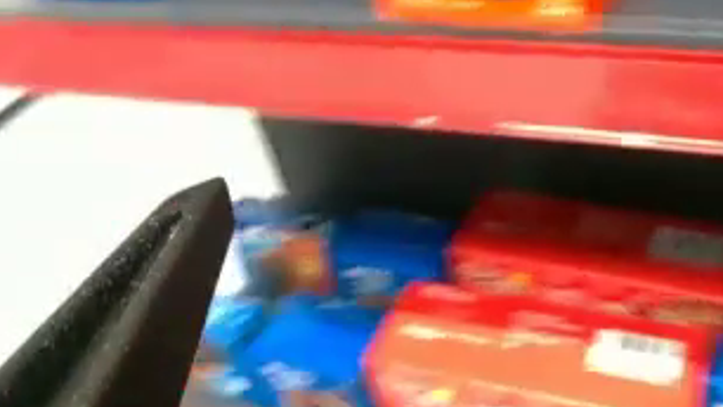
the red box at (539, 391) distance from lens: 0.624 m
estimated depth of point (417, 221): 0.826 m
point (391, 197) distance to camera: 0.900 m
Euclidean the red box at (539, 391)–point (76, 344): 0.578 m
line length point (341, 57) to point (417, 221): 0.454 m
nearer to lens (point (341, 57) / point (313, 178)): Point (341, 57)
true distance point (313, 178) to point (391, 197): 0.102 m
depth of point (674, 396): 0.573 m
